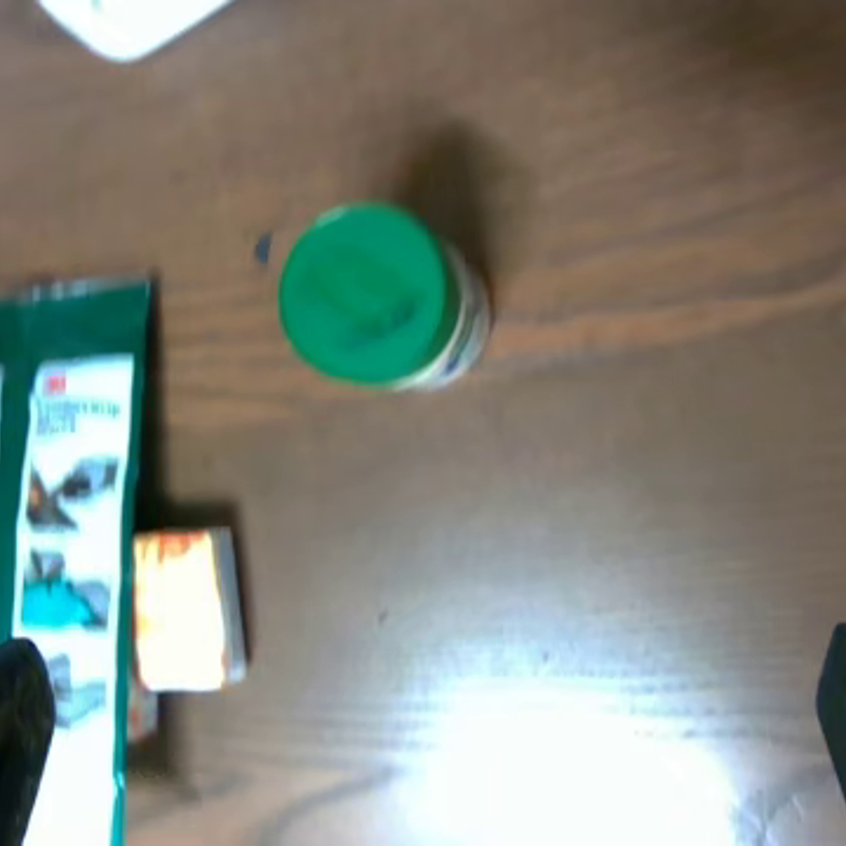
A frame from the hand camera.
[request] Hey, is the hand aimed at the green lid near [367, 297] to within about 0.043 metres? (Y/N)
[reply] Y.
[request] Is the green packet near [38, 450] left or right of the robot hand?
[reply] Left.
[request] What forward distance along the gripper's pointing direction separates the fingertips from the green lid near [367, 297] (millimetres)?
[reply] 197 millimetres.
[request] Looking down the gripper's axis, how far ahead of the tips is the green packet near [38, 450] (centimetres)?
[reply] 27.3 centimetres.
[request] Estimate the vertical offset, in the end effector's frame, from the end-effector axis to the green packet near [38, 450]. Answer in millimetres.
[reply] 104 millimetres down.
